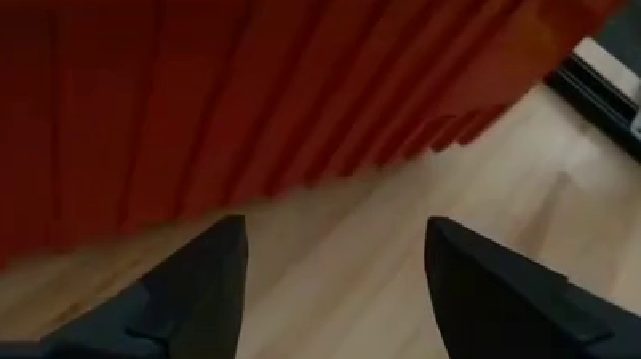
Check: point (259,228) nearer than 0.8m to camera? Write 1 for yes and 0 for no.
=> 1
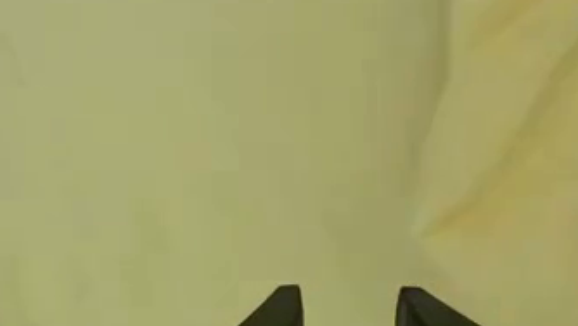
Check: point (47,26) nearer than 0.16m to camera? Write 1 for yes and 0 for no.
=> 0
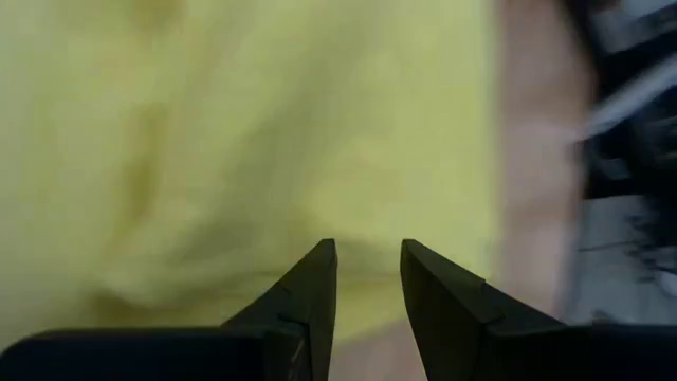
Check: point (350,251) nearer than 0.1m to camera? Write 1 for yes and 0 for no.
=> 0
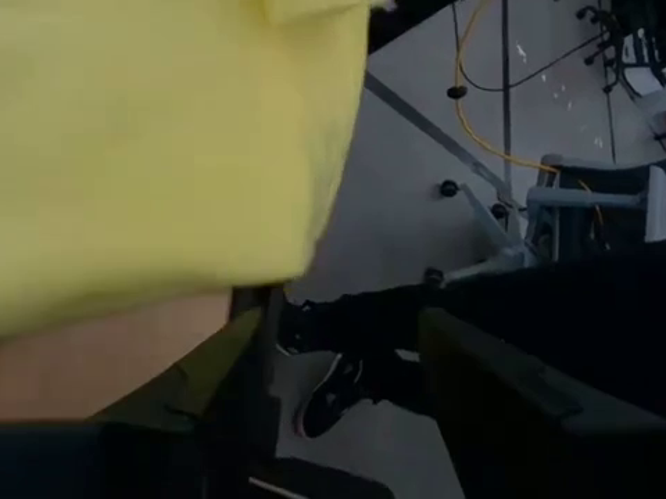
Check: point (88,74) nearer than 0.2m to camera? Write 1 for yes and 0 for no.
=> 1
